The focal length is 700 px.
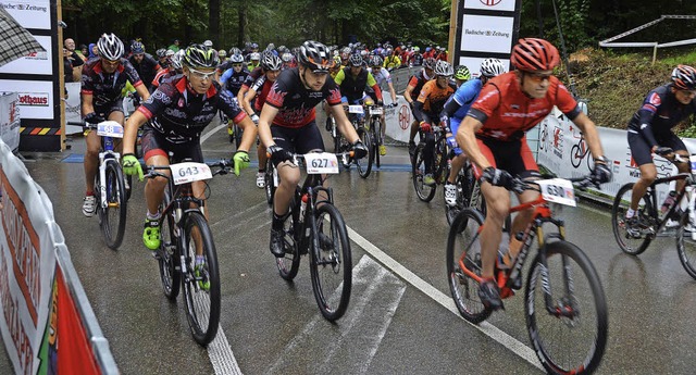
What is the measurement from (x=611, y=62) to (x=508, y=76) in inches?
746

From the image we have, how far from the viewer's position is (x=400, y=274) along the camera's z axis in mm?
6633

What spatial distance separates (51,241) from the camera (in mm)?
2996

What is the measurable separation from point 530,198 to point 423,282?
187cm

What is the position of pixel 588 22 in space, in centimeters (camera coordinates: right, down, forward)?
(948, -651, 2750)

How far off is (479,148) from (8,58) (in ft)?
23.5

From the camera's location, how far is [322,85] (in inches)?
235

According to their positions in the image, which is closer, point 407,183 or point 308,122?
point 308,122

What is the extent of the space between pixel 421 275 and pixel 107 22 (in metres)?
35.4

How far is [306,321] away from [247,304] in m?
0.61

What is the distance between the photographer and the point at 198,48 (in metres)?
5.45

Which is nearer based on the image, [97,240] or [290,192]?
[290,192]

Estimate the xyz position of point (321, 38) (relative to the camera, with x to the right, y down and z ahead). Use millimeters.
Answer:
(-2019, -11288, 52938)

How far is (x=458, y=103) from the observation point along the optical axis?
27.1ft

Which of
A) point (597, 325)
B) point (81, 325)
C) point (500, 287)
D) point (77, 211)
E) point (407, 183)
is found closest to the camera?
point (81, 325)

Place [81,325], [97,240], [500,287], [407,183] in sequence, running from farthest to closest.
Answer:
[407,183] > [97,240] > [500,287] > [81,325]

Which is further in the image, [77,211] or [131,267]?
[77,211]

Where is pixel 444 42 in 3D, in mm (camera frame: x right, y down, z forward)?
(8506, -12782, 61750)

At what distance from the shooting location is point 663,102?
743cm

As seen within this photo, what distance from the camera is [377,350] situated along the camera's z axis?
481 centimetres

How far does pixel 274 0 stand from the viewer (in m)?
47.1

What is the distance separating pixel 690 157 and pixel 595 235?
1757mm

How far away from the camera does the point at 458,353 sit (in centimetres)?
480
